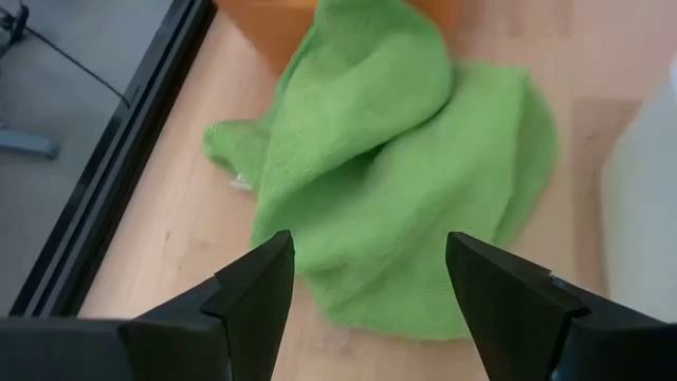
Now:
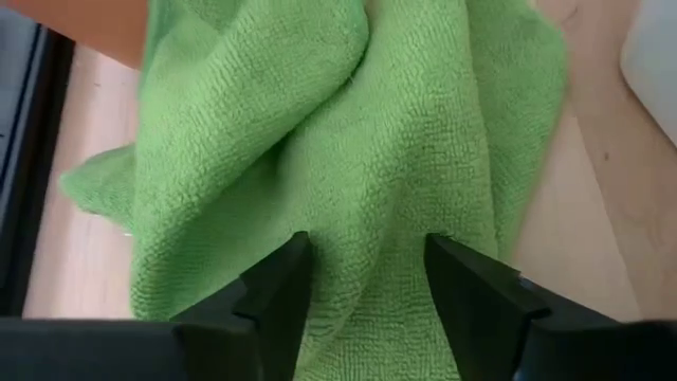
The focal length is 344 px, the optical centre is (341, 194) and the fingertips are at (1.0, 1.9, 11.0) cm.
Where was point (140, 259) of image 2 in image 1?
[263, 205]
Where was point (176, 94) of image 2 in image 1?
[311, 99]
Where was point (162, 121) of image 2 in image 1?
[298, 114]
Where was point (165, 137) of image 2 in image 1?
[300, 125]
